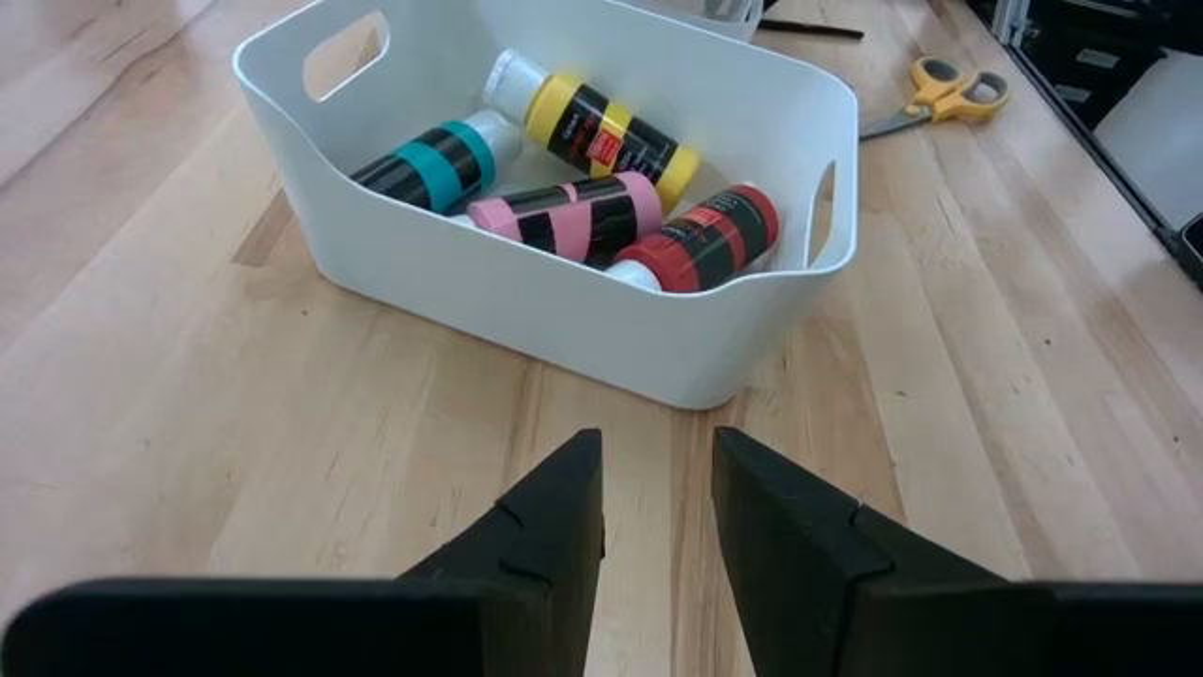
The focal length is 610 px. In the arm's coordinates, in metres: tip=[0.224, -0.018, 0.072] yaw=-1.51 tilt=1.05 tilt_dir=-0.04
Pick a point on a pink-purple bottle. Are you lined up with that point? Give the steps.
Pink-purple bottle: at (578, 219)
Going straight down, the gripper lands at: (587, 602)
Gap right in the picture: about -0.012 m
Gap up in the picture: about 0.128 m
Picture right, in the arm's axes = (cos(yaw), sin(yaw)) = (cos(-1.51), sin(-1.51)) = (0.061, -0.998)
Picture up, in the arm's axes = (-sin(yaw), cos(yaw)) = (0.998, 0.061)
Move = gap right * picture right + gap up * picture up = -0.012 * (0.061, -0.998) + 0.128 * (0.998, 0.061) = (0.127, 0.020) m
Target = tip + move = (0.224, -0.018) + (0.127, 0.020) = (0.351, 0.002) m
Length of the move = sqrt(0.127^2 + 0.020^2) = 0.129 m
Lined up (within 0.02 m)? 0.129 >= 0.02, so no
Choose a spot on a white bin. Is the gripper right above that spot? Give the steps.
White bin: at (745, 102)
Going straight down, the gripper lands at: (587, 602)
Gap right in the picture: about 0.055 m
Gap up in the picture: about 0.192 m
Picture right, in the arm's axes = (cos(yaw), sin(yaw)) = (cos(-1.51), sin(-1.51)) = (0.061, -0.998)
Picture up, in the arm's axes = (-sin(yaw), cos(yaw)) = (0.998, 0.061)
Move = gap right * picture right + gap up * picture up = 0.055 * (0.061, -0.998) + 0.192 * (0.998, 0.061) = (0.195, -0.043) m
Target = tip + move = (0.224, -0.018) + (0.195, -0.043) = (0.419, -0.061) m
Length of the move = sqrt(0.195^2 + (-0.043)^2) = 0.200 m
Lined up (within 0.02 m)? 0.200 >= 0.02, so no
